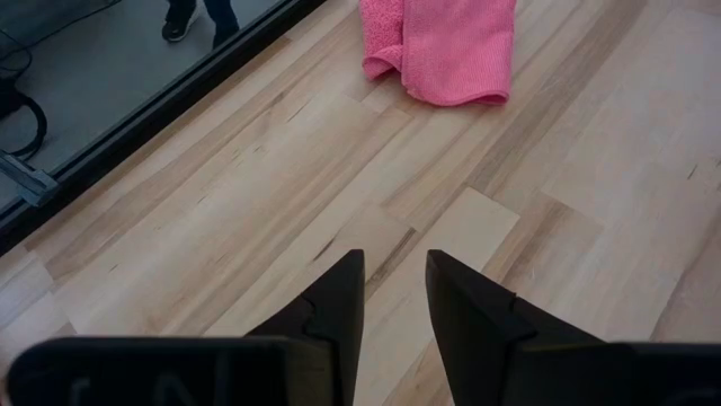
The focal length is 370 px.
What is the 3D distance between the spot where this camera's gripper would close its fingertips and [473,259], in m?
0.144

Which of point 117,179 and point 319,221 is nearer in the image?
point 319,221

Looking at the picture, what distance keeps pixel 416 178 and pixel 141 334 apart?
0.714 ft

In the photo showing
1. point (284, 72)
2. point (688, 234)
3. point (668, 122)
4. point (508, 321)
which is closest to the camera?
point (508, 321)

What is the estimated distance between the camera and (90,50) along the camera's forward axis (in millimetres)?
1845

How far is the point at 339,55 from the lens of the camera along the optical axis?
0.348m

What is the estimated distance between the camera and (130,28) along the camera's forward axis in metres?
1.900

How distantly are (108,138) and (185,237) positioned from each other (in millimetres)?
127

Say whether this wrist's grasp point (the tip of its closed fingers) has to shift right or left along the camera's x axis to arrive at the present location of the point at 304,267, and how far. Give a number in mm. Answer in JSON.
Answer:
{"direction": "left", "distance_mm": 50}

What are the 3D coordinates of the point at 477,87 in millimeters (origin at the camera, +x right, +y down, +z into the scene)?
(92, -96, 292)

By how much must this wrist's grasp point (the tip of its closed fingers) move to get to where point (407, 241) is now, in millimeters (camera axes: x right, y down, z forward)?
(20, 5, 141)

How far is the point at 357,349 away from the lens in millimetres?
89

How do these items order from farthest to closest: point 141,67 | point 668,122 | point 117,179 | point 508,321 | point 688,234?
point 141,67, point 117,179, point 668,122, point 688,234, point 508,321

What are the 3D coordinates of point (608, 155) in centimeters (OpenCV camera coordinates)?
(17.9, -3.7, 26.2)

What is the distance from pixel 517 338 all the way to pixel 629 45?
361 mm

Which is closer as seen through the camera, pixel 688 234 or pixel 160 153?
pixel 688 234

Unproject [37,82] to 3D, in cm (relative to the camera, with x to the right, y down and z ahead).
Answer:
(-158.8, -60.3, 176.2)

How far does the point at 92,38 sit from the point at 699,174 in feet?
8.132

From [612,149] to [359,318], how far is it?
26.1 centimetres

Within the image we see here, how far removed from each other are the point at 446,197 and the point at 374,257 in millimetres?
68

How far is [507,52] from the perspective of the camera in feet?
1.001

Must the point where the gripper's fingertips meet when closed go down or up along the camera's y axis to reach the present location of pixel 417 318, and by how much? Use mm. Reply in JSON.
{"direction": "down", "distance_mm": 50}

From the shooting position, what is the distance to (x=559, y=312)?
0.712ft

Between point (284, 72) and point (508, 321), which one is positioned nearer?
point (508, 321)

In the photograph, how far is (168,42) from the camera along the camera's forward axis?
5.929ft

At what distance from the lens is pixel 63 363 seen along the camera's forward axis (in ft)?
0.114

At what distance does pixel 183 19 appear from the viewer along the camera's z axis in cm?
188.0
